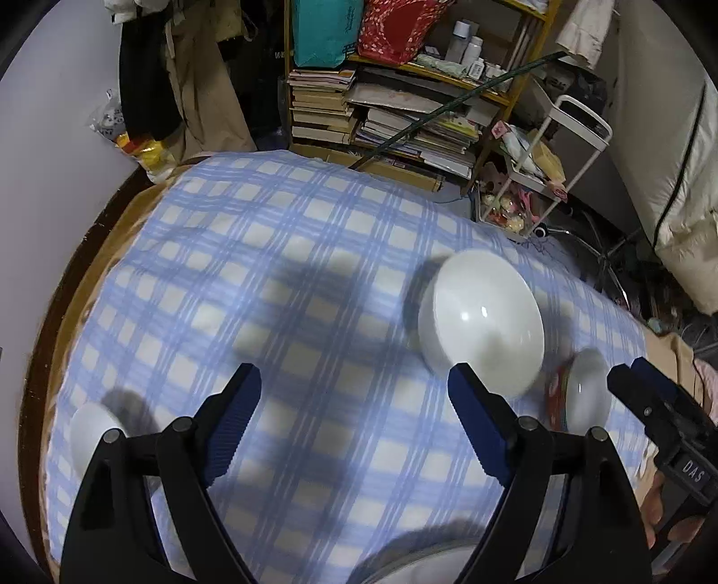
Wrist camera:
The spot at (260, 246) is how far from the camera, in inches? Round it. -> 11 in
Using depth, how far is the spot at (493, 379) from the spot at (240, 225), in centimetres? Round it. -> 31 cm
